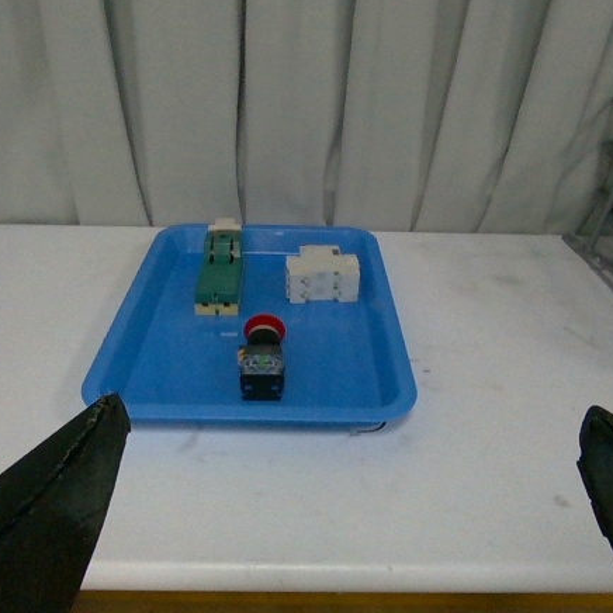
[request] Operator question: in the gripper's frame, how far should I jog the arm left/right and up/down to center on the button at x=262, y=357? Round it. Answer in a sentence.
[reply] Move the gripper 3 centimeters left and 22 centimeters down.
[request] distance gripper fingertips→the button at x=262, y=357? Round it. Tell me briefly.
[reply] Roughly 37 centimeters.
